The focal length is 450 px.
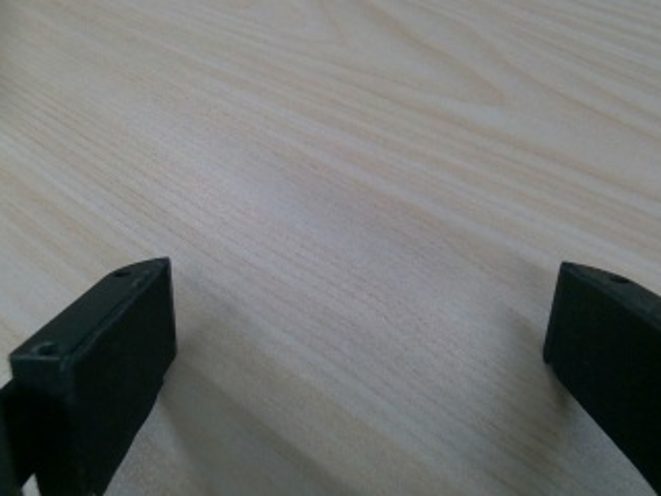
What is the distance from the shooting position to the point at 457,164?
128 millimetres

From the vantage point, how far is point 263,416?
9.4cm

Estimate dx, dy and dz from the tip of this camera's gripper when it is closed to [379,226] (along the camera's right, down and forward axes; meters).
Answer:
(0.008, -0.014, 0.004)

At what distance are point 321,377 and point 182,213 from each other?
56mm

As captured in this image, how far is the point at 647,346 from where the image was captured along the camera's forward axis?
6.8 centimetres

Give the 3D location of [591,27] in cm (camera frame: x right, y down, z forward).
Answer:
(9.0, -7.6, 15.8)

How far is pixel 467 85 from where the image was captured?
0.468 feet

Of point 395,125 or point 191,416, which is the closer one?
point 191,416

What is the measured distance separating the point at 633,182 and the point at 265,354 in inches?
4.32

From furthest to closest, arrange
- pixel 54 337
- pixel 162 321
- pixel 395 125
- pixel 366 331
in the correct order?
pixel 395 125, pixel 366 331, pixel 162 321, pixel 54 337

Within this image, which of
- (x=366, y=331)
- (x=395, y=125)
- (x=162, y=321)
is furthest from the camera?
(x=395, y=125)

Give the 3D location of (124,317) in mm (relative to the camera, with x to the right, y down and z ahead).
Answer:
(-32, 11, 69)

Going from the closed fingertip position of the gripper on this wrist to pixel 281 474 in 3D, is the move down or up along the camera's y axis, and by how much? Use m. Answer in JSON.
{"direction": "down", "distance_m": 0.037}

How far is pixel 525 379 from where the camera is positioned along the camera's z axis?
0.10 m

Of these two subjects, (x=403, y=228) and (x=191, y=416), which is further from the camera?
(x=403, y=228)

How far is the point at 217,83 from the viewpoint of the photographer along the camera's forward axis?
140mm

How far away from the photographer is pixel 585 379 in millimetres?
80

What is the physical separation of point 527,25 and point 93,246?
0.515ft

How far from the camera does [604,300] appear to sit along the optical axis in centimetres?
7.6

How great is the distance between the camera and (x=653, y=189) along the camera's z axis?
0.411ft

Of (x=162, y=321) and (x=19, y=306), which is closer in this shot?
(x=162, y=321)

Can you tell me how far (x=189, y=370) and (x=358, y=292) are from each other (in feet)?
0.14

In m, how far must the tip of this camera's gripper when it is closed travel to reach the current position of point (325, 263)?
0.008

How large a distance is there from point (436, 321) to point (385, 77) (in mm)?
81

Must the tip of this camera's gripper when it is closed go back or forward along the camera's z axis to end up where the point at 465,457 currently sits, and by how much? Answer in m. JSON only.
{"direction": "back", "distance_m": 0.021}

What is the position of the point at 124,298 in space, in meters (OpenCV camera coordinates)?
(-0.033, 0.008, 0.071)

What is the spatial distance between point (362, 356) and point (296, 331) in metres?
0.02
